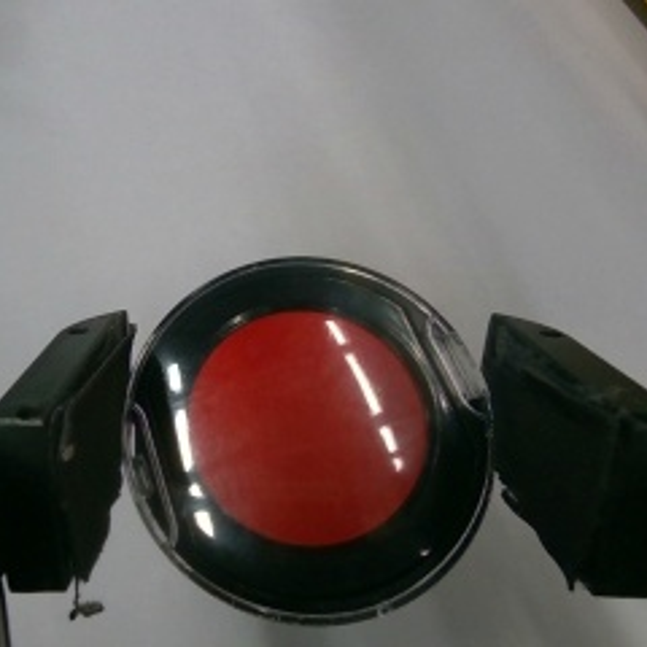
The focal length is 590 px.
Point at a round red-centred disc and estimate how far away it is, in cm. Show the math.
Position in the image: (308, 446)
Endpoints: (201, 375), (413, 481)
Size in pixels = √((413 - 201)² + (481 - 375)²) = 237 px
Actual size ≈ 3.2 cm
Depth = focal length × actual size / size in pixels = 590 × 3.2 / 237 = 8.0 cm
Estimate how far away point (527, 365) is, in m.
0.08
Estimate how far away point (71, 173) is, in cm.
21.0
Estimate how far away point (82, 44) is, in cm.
23.5
